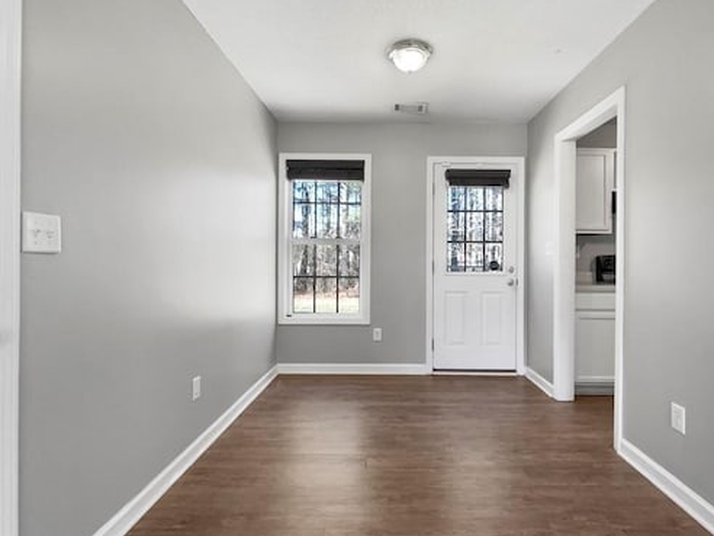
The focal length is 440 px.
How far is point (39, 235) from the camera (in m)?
1.340
